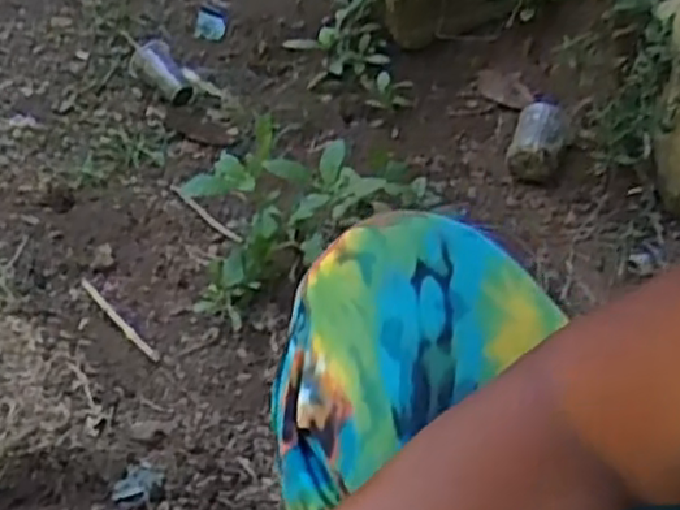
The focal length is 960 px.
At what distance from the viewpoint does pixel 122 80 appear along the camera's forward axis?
4.239 feet

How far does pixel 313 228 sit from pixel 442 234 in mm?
530

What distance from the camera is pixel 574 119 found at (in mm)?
1107

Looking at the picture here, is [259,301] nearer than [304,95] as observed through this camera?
Yes

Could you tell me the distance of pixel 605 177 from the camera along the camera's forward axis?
109.6cm

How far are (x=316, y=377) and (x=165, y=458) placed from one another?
0.428 m

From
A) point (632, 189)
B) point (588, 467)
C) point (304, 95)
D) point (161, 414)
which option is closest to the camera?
point (588, 467)

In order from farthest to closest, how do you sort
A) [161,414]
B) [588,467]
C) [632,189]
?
[632,189]
[161,414]
[588,467]

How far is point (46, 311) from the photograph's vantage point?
1004mm

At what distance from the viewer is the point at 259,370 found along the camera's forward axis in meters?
0.982

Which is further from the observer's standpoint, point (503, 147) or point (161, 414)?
point (503, 147)

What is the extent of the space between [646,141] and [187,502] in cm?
61.0

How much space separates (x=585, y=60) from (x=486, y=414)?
0.803 m

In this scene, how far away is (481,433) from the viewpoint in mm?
408

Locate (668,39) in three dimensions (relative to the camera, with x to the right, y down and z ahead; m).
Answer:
(0.338, -0.221, 0.996)

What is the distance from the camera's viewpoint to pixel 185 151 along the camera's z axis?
47.76 inches

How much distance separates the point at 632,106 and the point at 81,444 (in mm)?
659

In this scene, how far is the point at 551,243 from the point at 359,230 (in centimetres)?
57.2

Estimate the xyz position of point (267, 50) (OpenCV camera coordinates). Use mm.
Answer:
(-100, -282, 1323)

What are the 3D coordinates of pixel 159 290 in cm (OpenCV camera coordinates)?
(-19.7, 3.9, 104.7)

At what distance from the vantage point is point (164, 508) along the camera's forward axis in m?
0.852

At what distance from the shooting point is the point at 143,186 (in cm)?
117.1

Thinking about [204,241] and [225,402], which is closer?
[225,402]
